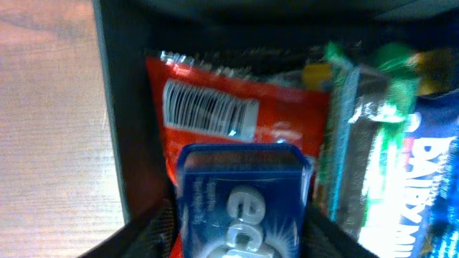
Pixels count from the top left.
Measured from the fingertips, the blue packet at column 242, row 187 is 0.023 metres away.
